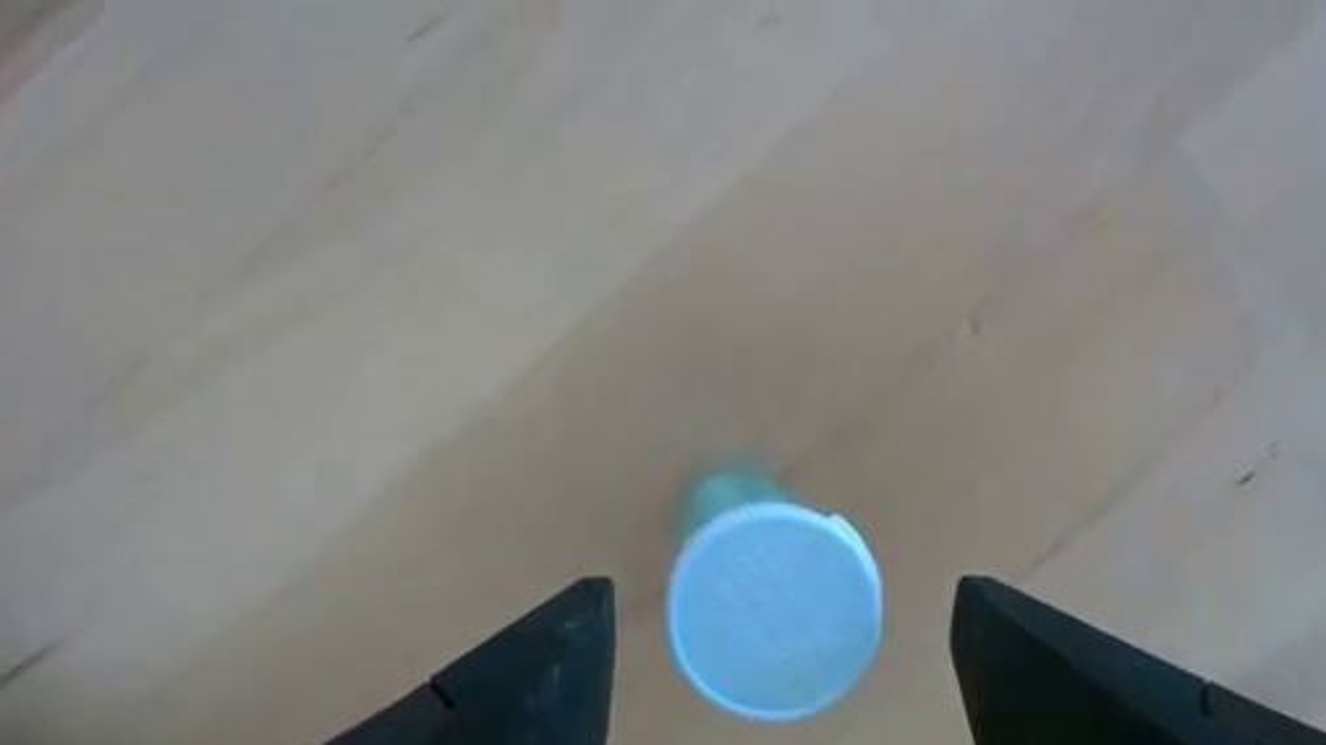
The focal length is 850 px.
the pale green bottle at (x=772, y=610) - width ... 2.7 centimeters.
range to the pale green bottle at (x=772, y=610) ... 10.3 centimeters.
